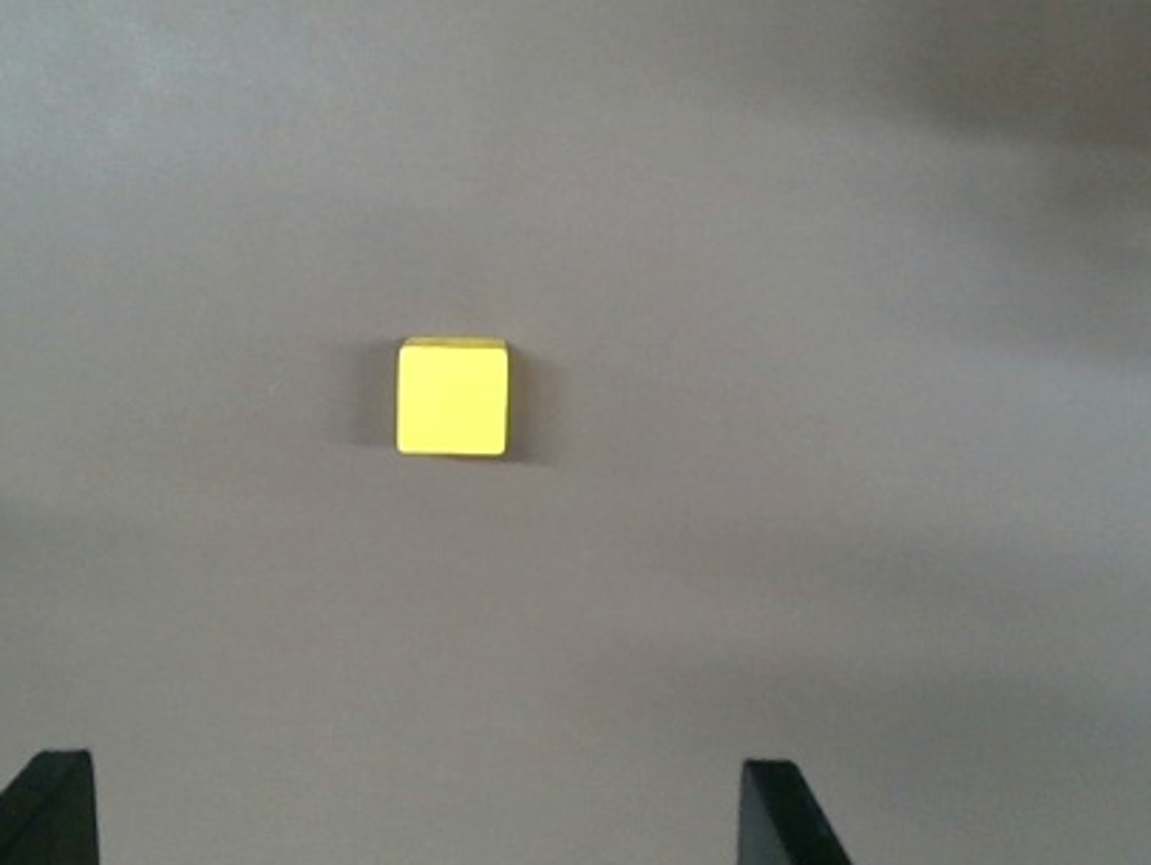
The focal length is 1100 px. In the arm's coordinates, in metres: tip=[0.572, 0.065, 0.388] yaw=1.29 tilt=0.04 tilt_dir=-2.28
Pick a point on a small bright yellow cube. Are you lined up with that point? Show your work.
Small bright yellow cube: pixel (455, 401)
Going straight down, the gripper lands at: (497, 445)
Gap right in the picture ≈ -0.019 m
Gap up in the picture ≈ 0.020 m
Picture right, in the arm's axes = (cos(yaw), sin(yaw)) = (cos(1.29), sin(1.29)) = (0.277, 0.961)
Picture up, in the arm's axes = (-sin(yaw), cos(yaw)) = (-0.961, 0.277)
Move = gap right × picture right + gap up × picture up = -0.019 × (0.277, 0.961) + 0.020 × (-0.961, 0.277) = (-0.024, -0.013) m
New position = tip + move = (0.572, 0.065) + (-0.024, -0.013) = (0.548, 0.052) m
Length of the move = √((-0.024)² + (-0.013)²) = 0.027 m
Lined up (within 0.02 m)? 0.027 ≥ 0.02, so no
